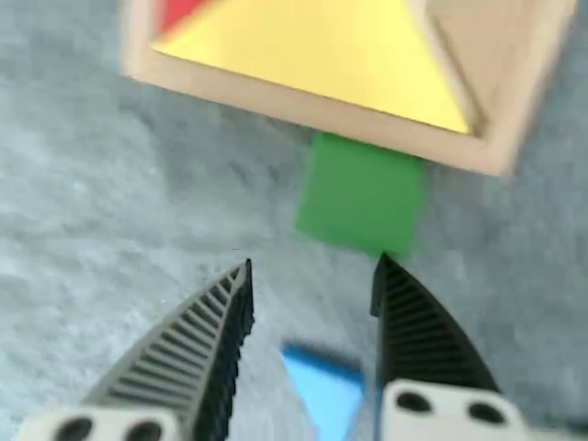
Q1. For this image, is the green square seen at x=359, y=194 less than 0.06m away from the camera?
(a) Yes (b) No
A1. b

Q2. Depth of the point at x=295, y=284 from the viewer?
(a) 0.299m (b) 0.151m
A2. b

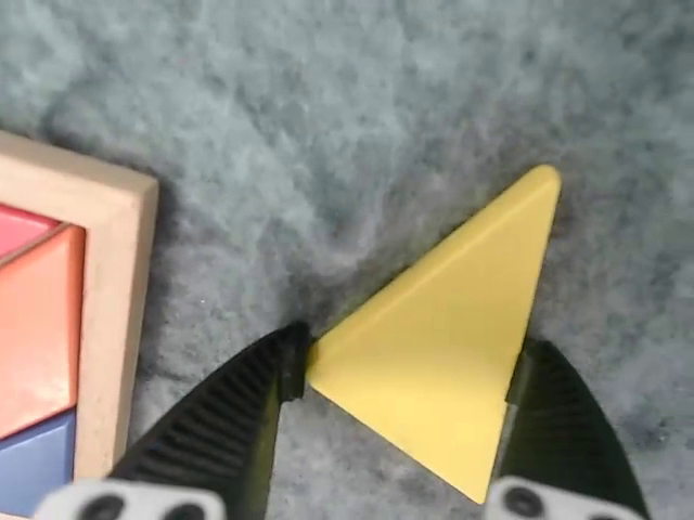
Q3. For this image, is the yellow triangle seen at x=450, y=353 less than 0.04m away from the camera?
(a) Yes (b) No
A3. b

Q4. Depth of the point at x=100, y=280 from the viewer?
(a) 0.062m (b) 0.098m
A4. b

